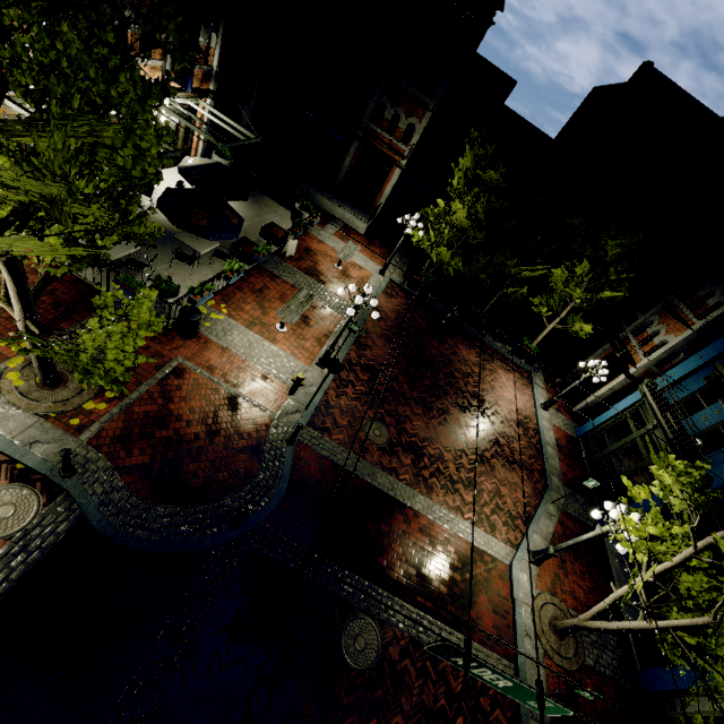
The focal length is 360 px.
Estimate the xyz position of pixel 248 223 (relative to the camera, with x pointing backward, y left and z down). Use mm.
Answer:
(-16875, 5300, -6460)

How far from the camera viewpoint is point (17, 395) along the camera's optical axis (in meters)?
7.89

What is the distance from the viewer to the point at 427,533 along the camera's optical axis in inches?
417

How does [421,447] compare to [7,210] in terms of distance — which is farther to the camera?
[421,447]

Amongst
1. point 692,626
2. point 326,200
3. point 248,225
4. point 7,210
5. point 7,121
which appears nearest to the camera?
point 7,121

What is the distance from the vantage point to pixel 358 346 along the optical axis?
48.8ft

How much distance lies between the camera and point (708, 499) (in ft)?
23.6

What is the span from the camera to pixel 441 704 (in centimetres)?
794

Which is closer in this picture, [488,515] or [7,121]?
[7,121]

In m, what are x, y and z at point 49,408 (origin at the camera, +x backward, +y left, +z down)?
(-8.00, 6.91, 1.04)

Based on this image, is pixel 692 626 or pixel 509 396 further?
pixel 509 396

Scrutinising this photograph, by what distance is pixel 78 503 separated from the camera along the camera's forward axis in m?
7.17

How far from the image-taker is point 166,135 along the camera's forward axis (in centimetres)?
544

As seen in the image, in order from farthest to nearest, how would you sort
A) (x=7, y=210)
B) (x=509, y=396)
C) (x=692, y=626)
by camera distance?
1. (x=509, y=396)
2. (x=692, y=626)
3. (x=7, y=210)

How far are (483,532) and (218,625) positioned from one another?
26.5 ft

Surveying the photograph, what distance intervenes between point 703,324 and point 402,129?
17.7m

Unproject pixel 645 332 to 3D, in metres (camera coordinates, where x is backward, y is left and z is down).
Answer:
(-18.56, -14.53, -1.54)

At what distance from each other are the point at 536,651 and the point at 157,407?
9029 millimetres

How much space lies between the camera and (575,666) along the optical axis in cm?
984

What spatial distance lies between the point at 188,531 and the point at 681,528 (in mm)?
10551

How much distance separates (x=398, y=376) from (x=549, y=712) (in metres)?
11.2

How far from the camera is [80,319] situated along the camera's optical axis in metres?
9.80

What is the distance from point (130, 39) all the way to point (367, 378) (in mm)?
13560
